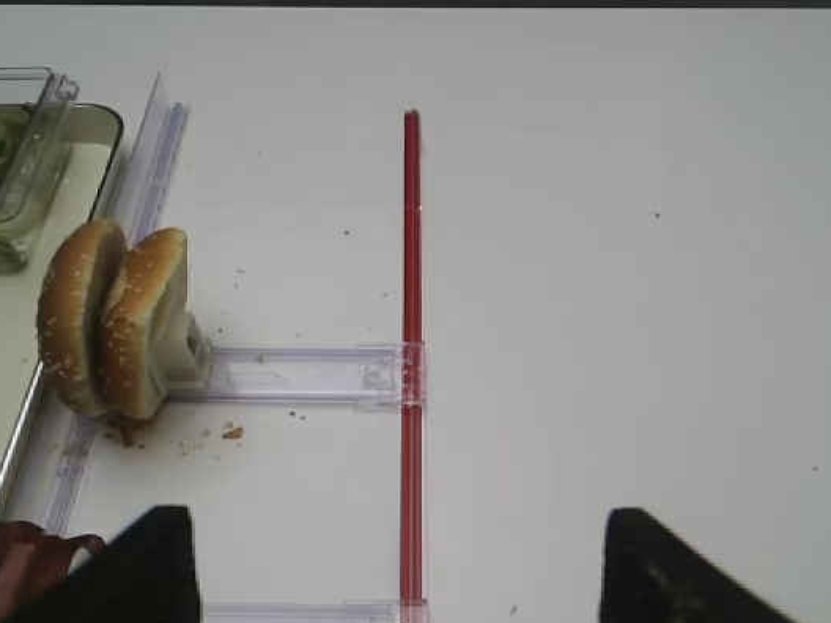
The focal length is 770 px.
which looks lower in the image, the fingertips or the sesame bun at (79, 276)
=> The fingertips
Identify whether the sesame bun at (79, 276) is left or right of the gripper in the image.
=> Left
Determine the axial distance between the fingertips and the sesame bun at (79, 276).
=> 215 mm
